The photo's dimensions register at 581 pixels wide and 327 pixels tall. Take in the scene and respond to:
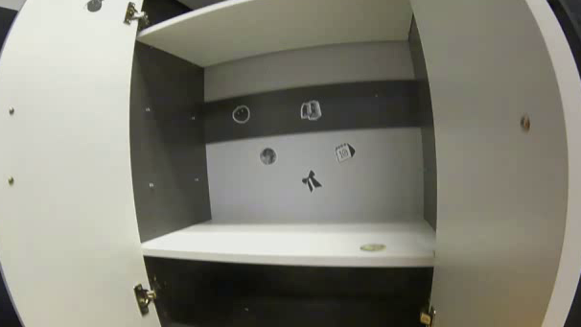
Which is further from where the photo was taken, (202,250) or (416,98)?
(416,98)

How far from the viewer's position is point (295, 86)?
623mm

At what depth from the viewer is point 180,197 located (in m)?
0.582

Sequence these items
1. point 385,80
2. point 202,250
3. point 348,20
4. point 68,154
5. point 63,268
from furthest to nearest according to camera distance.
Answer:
point 385,80 > point 348,20 > point 202,250 > point 68,154 > point 63,268

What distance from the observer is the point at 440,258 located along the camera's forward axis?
0.960ft

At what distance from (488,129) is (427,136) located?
1.119 ft

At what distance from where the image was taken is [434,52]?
0.908 ft

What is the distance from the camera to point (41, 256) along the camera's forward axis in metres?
0.276

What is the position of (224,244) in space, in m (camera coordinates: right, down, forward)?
(-0.104, 0.141, 0.456)

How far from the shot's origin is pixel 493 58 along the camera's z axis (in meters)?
0.150

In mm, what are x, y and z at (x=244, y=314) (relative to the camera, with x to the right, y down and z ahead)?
(-99, 354, 564)

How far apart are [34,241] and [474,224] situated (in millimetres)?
470

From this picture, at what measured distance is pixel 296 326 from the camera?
50.6 centimetres

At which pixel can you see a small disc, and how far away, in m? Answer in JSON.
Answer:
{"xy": [371, 247], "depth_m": 0.382}

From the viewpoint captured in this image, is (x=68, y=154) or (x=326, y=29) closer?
(x=68, y=154)

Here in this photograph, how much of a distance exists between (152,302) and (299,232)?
0.305m

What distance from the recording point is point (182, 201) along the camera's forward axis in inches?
23.08

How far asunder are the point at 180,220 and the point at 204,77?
37.9 cm
